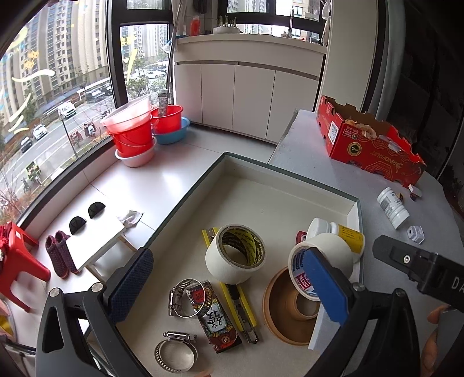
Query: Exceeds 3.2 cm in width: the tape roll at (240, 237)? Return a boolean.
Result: True
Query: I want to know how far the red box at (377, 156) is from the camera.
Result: Approx. 27.7 cm.
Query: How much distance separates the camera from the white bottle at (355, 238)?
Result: Approx. 14.1 cm.
